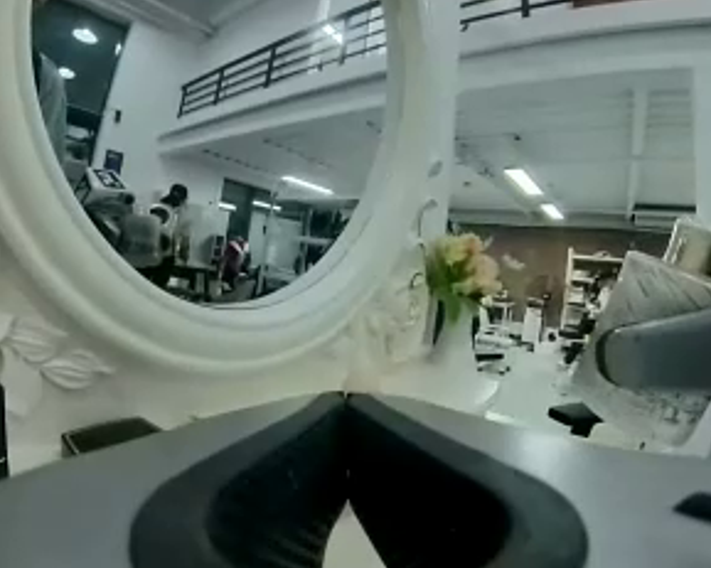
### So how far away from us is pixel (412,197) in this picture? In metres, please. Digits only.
0.50

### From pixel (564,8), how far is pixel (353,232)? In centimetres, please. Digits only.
282

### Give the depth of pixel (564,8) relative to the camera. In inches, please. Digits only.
78

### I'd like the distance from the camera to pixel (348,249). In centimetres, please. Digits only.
45

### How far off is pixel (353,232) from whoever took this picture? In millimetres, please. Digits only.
465

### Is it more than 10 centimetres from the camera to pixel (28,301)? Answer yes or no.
Yes.

